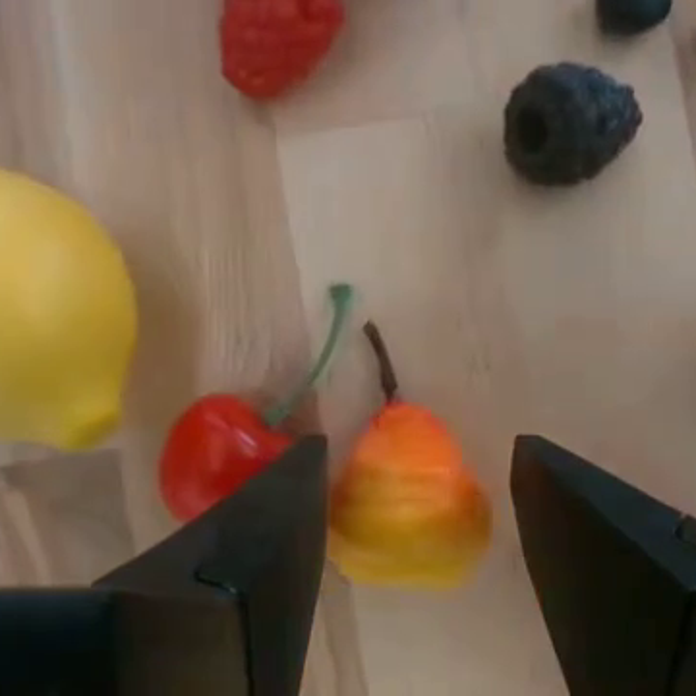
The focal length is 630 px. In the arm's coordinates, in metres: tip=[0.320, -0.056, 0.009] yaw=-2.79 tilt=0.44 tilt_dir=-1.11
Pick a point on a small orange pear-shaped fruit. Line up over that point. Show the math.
Small orange pear-shaped fruit: at (405, 507)
Where the gripper would land: (431, 462)
Gap right in the image ~ -0.005 m
Gap up in the image ~ -0.007 m
Image right, in the arm's axes = (cos(yaw), sin(yaw)) = (cos(-2.79), sin(-2.79)) = (-0.939, -0.344)
Image up, in the arm's axes = (-sin(yaw), cos(yaw)) = (0.344, -0.939)
Move = gap right * image right + gap up * image up = -0.005 * (-0.939, -0.344) + (-0.007) * (0.344, -0.939) = (0.002, 0.008) m
Goal = tip + move = (0.320, -0.056) + (0.002, 0.008) = (0.322, -0.048) m
Distance to move = sqrt(0.002**2 + 0.008**2) = 0.008 m
Lined up to begin with (within 0.02 m)? 0.008 < 0.02, so yes
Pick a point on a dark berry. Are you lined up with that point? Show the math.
Dark berry: at (571, 120)
Where the gripper would land: (431, 462)
Gap right in the image ~ 0.026 m
Gap up in the image ~ 0.062 m
Image right, in the arm's axes = (cos(yaw), sin(yaw)) = (cos(-2.79), sin(-2.79)) = (-0.939, -0.344)
Image up, in the arm's axes = (-sin(yaw), cos(yaw)) = (0.344, -0.939)
Move = gap right * image right + gap up * image up = 0.026 * (-0.939, -0.344) + 0.062 * (0.344, -0.939) = (-0.003, -0.067) m
Goal = tip + move = (0.320, -0.056) + (-0.003, -0.067) = (0.317, -0.123) m
Distance to move = sqrt((-0.003)**2 + (-0.067)**2) = 0.067 m
Lined up (within 0.02 m)? 0.067 >= 0.02, so no
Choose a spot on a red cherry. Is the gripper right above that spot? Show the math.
Red cherry: at (215, 455)
Where the gripper would land: (431, 462)
Gap right in the image ~ -0.038 m
Gap up in the image ~ 0.001 m
Image right, in the arm's axes = (cos(yaw), sin(yaw)) = (cos(-2.79), sin(-2.79)) = (-0.939, -0.344)
Image up, in the arm's axes = (-sin(yaw), cos(yaw)) = (0.344, -0.939)
Move = gap right * image right + gap up * image up = -0.038 * (-0.939, -0.344) + 0.001 * (0.344, -0.939) = (0.036, 0.012) m
Goal = tip + move = (0.320, -0.056) + (0.036, 0.012) = (0.356, -0.044) m
Distance to move = sqrt(0.036**2 + 0.012**2) = 0.038 m
Lined up (within 0.02 m)? 0.038 >= 0.02, so no
